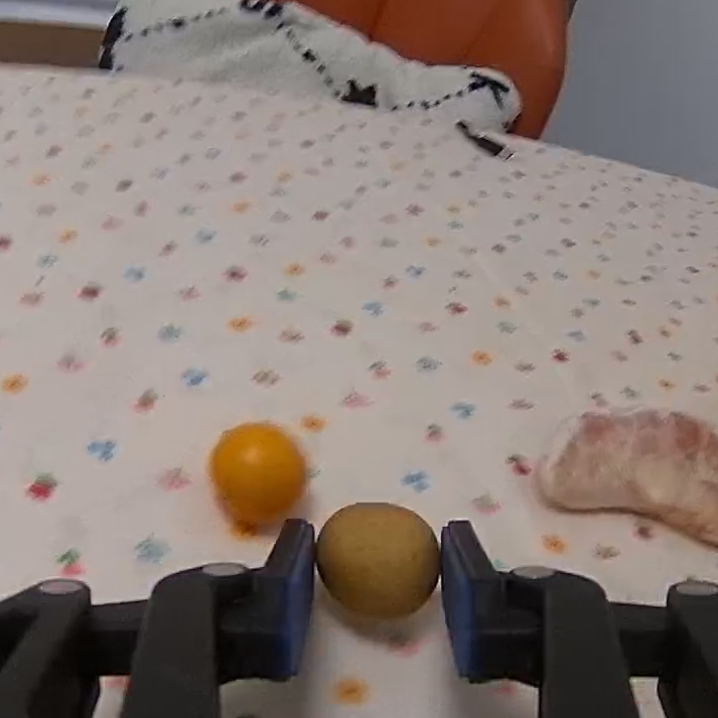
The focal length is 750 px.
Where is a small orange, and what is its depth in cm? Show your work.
Pixel: (257, 468)
Opposite edges: (216, 490), (302, 454)
Size in the image = sqrt((302 - 216)**2 + (490 - 454)**2) = 93 px
Actual size ~ 2.3 cm
Distance = focal length * actual size / size in the image = 750 * 2.3 / 93 = 18.5 cm
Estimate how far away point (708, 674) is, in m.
0.075
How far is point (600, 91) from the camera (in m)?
1.603
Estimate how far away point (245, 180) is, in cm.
34.3
